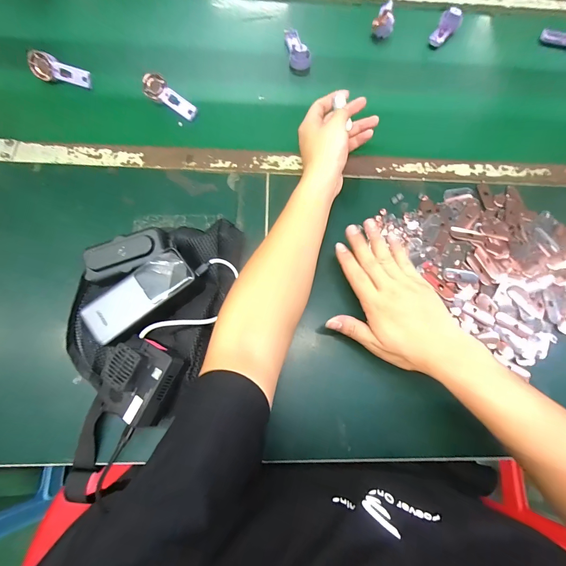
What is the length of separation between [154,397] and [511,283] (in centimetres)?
48.3

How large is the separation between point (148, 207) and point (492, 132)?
0.732 m

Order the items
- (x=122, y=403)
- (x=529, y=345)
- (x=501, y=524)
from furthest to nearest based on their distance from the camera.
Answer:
1. (x=529, y=345)
2. (x=122, y=403)
3. (x=501, y=524)

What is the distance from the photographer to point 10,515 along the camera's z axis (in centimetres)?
68.1

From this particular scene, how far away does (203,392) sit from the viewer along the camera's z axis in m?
0.255

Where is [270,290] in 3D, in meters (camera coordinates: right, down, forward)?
(-0.015, 0.008, 0.331)

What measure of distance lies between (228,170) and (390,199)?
0.258 m

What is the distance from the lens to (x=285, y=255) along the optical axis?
34.8cm

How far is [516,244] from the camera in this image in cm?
43.4

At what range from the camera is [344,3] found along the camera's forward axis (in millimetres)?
590

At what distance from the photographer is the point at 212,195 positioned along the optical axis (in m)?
0.437

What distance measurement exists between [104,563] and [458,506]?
11.05 inches

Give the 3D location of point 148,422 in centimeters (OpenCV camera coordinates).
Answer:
(-13.9, 14.5, 30.0)

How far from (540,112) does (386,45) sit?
0.351 meters

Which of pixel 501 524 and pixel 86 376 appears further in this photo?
pixel 86 376

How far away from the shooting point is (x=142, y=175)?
0.439 meters

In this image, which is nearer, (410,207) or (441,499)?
(441,499)

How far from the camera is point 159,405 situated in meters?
0.309

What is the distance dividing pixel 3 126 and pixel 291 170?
0.491 m

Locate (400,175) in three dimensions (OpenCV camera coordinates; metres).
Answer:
(0.191, -0.173, 0.468)

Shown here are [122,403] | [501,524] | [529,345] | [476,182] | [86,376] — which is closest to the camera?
[501,524]

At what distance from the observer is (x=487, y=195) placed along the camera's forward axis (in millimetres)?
459

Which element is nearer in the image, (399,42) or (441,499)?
(441,499)
